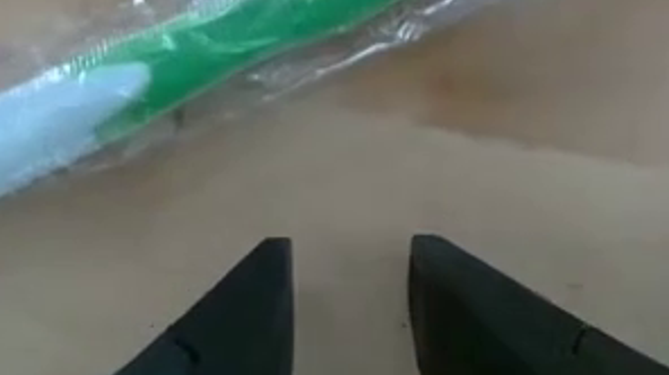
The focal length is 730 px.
> What's the z-distance of the wrapped green-and-white toothbrush at column 254, row 7 from the camera (mm)? A rough figure will do.
105 mm.
> Is the separation between the point at column 505, row 16 and the camera under 70 mm?
Nope.
> What distance separates the wrapped green-and-white toothbrush at column 254, row 7 from the point at column 125, row 48 (mm)? A rough figure will do.
20 mm.
> which of the point at column 276, row 272 and the point at column 242, row 111 does the camera see from farther away
The point at column 242, row 111.
> At what distance from the camera does the point at column 584, row 10 appear (mm)? A rough figure will do.
108 mm.
